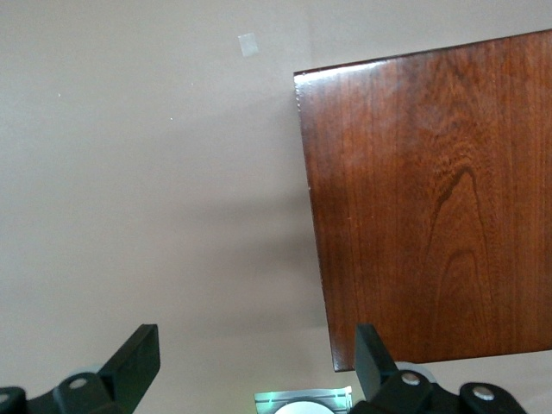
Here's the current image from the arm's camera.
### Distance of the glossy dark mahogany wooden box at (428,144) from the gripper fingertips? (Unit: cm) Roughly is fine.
26

